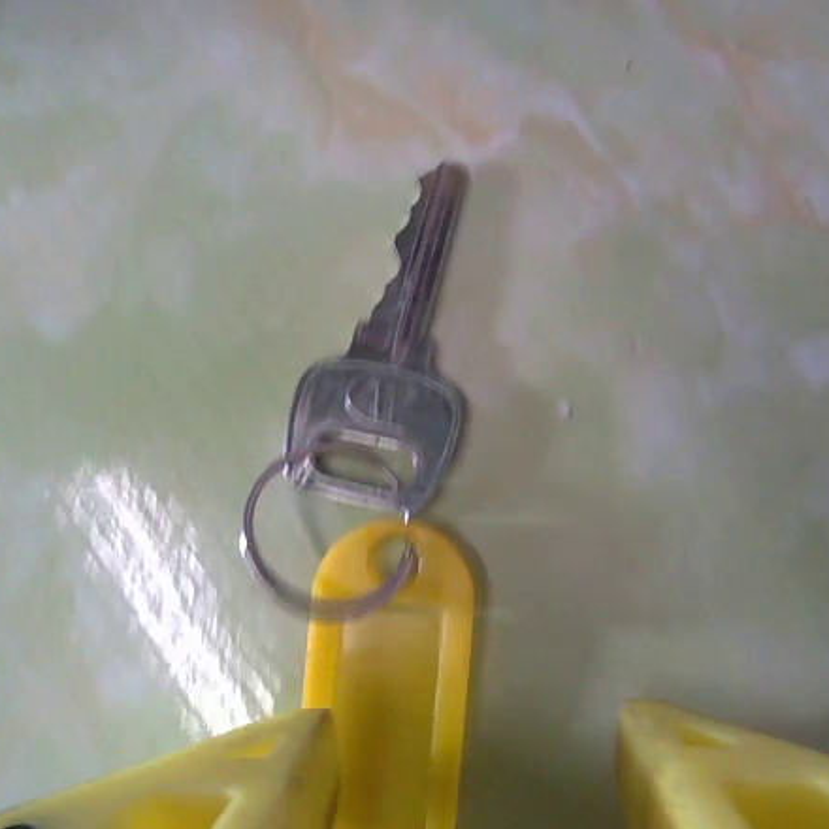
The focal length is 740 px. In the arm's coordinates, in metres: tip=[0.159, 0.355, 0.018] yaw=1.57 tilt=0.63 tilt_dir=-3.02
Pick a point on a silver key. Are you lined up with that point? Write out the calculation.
Silver key: pixel (392, 385)
Going straight down, the gripper lands at: (480, 732)
Error right in the image ≈ -0.011 m
Error up in the image ≈ 0.048 m
Image right, in the arm's axes = (cos(yaw), sin(yaw)) = (cos(1.57), sin(1.57)) = (0.001, 1.000)
Image up, in the arm's axes = (-sin(yaw), cos(yaw)) = (-1.000, 0.001)
Move = error right × image right + error up × image up = -0.011 × (0.001, 1.000) + 0.048 × (-1.000, 0.001) = (-0.048, -0.011) m
Goal = tip + move = (0.159, 0.355) + (-0.048, -0.011) = (0.111, 0.344) m
Length of the move = √((-0.048)² + (-0.011)²) = 0.049 m
Lined up (within 0.02 m)? 0.049 ≥ 0.02, so no
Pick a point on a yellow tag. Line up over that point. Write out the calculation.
Yellow tag: pixel (390, 698)
Going straight down, the gripper lands at: (480, 732)
Error right in the image ≈ -0.012 m
Error up in the image ≈ 0.005 m
Image right, in the arm's axes = (cos(yaw), sin(yaw)) = (cos(1.57), sin(1.57)) = (0.001, 1.000)
Image up, in the arm's axes = (-sin(yaw), cos(yaw)) = (-1.000, 0.001)
Move = error right × image right + error up × image up = -0.012 × (0.001, 1.000) + 0.005 × (-1.000, 0.001) = (-0.005, -0.012) m
Goal = tip + move = (0.159, 0.355) + (-0.005, -0.012) = (0.154, 0.343) m
Length of the move = √((-0.005)² + (-0.012)²) = 0.013 m
Lined up to begin with (within 0.02 m)? 0.013 < 0.02, so yes
